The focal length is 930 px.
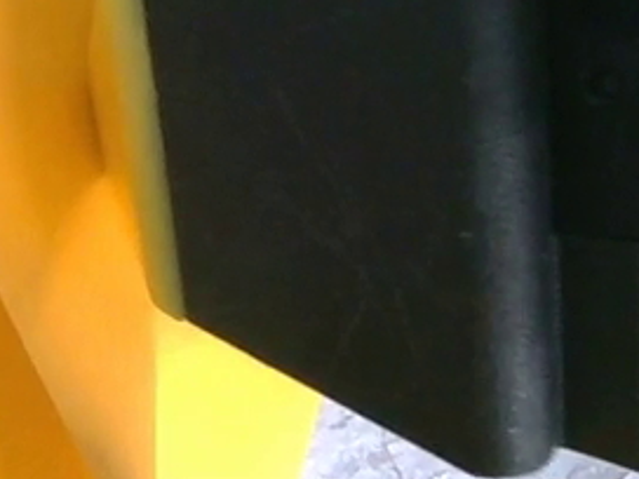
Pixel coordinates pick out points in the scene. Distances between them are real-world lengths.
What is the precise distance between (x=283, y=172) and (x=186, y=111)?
11 mm

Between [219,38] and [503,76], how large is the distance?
0.025 meters

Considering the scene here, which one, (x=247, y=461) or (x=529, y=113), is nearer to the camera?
(x=529, y=113)

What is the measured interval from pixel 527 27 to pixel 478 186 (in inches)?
0.50

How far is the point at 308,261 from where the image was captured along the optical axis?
8.2 cm

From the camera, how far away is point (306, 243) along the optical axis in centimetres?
8.2

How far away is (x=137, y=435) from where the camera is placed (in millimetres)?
132

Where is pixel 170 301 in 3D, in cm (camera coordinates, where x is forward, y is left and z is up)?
(9.2, 1.5, -0.6)

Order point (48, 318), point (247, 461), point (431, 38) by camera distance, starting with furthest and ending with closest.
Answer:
1. point (247, 461)
2. point (48, 318)
3. point (431, 38)

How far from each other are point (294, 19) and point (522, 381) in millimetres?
35

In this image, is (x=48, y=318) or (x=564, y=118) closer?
(x=564, y=118)

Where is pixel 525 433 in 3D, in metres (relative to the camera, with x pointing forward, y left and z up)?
(0.079, -0.017, -0.016)

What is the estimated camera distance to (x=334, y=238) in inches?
3.17

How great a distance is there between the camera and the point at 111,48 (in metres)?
0.087

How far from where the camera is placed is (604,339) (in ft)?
0.256

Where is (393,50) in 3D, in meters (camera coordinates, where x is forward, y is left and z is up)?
(0.073, -0.006, 0.015)

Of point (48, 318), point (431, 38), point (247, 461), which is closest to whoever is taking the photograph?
point (431, 38)

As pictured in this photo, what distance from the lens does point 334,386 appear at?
8.5 cm

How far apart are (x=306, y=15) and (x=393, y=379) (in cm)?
3.2

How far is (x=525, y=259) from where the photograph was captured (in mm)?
75

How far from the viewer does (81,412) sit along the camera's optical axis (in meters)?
0.126

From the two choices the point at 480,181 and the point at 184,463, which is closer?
the point at 480,181
